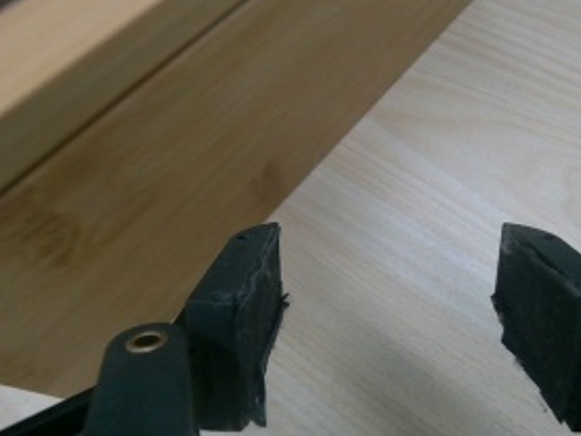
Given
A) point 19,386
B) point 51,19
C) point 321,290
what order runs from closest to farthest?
point 51,19, point 19,386, point 321,290

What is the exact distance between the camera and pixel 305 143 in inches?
6.15

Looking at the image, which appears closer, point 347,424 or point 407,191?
point 347,424

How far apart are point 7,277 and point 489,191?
139mm

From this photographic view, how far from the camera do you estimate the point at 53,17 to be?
9.1 cm

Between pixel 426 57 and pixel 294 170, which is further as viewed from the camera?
pixel 426 57

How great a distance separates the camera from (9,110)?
0.263ft

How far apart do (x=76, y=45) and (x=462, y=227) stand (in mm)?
119

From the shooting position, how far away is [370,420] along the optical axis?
0.407 ft

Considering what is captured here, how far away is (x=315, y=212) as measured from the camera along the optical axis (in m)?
0.16

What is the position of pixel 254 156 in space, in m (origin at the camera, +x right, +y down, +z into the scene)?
(-0.010, -0.018, 0.138)

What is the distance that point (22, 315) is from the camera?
0.10 meters

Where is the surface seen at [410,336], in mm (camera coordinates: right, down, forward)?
(36, 36, 133)

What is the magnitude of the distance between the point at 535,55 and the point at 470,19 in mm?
35

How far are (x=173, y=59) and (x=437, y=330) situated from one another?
101mm

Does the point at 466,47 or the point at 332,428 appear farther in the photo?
the point at 466,47

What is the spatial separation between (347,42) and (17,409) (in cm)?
14.8

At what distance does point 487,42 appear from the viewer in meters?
0.19

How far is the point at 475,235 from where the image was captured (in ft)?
0.48

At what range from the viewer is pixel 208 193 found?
0.13 m

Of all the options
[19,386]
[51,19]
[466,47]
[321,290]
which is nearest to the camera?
[51,19]

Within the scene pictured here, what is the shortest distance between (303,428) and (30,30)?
11.2 cm

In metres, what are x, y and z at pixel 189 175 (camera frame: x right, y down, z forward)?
(-0.025, -0.011, 0.121)
